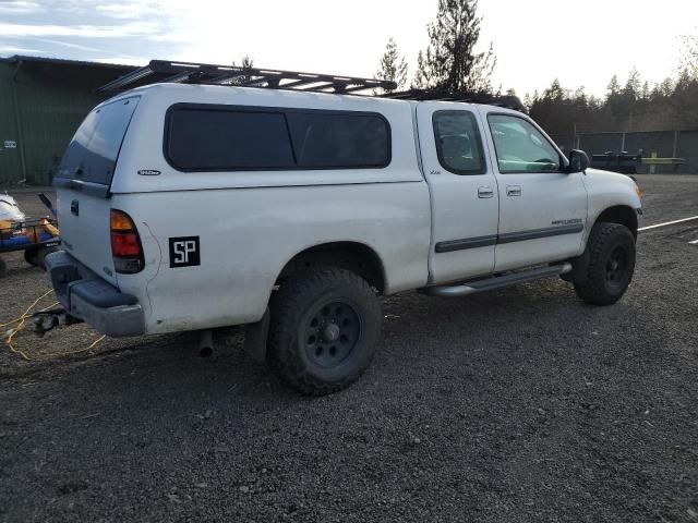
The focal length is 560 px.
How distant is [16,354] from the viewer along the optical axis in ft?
14.6

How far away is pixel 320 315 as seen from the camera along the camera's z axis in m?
3.71

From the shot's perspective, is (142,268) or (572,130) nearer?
(142,268)

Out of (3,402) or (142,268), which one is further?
(3,402)

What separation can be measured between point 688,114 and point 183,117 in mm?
45477

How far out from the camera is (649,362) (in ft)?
14.1

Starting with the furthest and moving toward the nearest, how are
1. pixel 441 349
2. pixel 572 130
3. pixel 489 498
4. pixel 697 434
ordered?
pixel 572 130 > pixel 441 349 > pixel 697 434 > pixel 489 498

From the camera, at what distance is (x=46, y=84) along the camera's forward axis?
23.3 meters

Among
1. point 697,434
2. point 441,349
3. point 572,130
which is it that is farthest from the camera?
point 572,130

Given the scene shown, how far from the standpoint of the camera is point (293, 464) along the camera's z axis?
2984 millimetres

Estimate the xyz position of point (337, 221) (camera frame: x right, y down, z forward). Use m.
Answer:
(-0.07, -0.26, 3.65)

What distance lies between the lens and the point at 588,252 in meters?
5.48

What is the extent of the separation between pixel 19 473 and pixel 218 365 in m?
1.61

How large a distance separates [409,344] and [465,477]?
1.93 m

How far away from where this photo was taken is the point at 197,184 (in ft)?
10.3

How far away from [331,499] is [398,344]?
7.08 ft

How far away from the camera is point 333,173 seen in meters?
3.70

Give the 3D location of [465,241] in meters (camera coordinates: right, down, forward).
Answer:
(0.92, -0.16, 4.41)

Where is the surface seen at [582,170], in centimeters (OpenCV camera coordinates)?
(214, -83, 512)

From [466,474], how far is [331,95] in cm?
256

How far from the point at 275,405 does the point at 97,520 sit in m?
1.32

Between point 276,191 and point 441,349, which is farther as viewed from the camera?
point 441,349

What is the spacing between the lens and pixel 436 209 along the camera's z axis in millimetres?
4172
